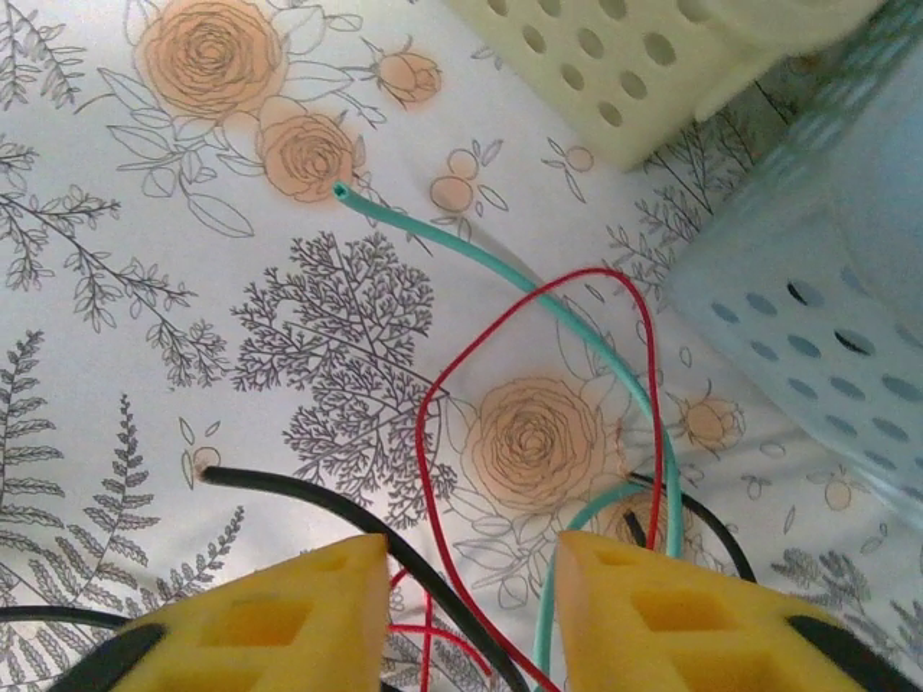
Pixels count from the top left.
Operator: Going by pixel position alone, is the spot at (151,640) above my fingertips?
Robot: no
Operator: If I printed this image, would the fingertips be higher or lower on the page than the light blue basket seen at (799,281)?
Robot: lower
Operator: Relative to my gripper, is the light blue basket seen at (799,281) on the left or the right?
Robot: right
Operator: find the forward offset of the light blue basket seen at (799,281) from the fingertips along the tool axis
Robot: 40 mm
